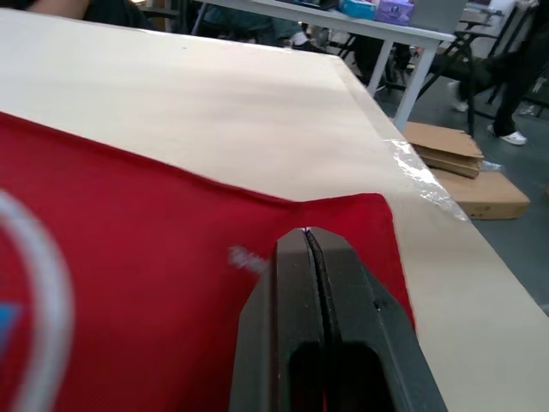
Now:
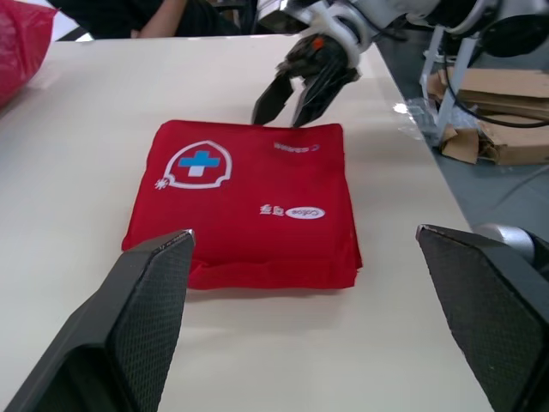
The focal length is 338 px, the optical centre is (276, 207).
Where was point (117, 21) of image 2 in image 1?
out of view
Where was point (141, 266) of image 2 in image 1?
on the gripper
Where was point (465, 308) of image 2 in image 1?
on the gripper
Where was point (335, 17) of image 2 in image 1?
out of view
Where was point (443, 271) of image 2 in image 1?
on the gripper
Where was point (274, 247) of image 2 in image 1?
out of view
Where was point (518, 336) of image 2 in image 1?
on the gripper
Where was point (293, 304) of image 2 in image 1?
out of view
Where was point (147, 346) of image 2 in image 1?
on the gripper
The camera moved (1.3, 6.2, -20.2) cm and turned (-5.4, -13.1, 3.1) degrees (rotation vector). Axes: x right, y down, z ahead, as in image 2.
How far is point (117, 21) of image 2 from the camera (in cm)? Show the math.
In image 1: out of view, so can't triangulate
Depth by eye ≈ 86.8 cm
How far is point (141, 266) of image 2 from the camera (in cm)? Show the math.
In image 1: it moves with the camera, so can't triangulate
Depth by eye ≈ 7.0 cm
